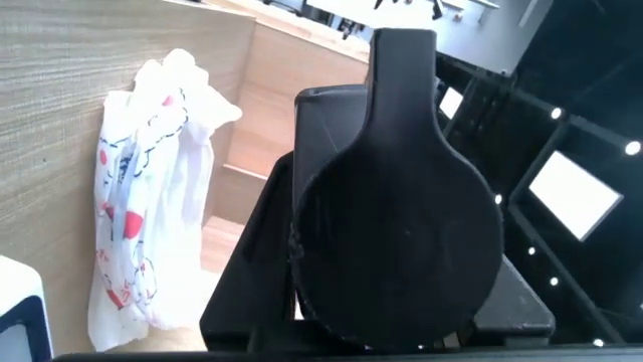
Prompt: Compute the depth of point (281, 135) in camera coordinates. Answer in cm. Tell me briefly.
Response: Approximately 73.0 cm.

Prompt: Compute the depth of point (149, 259) in camera coordinates. Answer in cm. Tell me briefly.
Response: Approximately 32.6 cm.

Prompt: Compute the depth of the pack seen at (156, 201) in camera coordinates. Answer in cm. Tell me briefly.
Response: Approximately 30.9 cm.

Prompt: Compute the depth of point (215, 259) in camera coordinates. Answer in cm. Tell me briefly.
Response: Approximately 67.8 cm.

Prompt: Compute the depth of point (23, 94) in camera coordinates. Answer in cm. Tell me briefly.
Response: Approximately 20.2 cm.

Prompt: Compute the depth of point (78, 80) in camera coordinates. Answer in cm. Tell me briefly.
Response: Approximately 24.1 cm.

Prompt: From this vantage point, how far off is point (48, 208)? Answer in cm. Tell me briefly.
Response: Roughly 25.7 cm.

Prompt: What is the distance between the camera and point (545, 232)? Answer in cm. Tell me briefly.
Response: Around 306.5 cm.

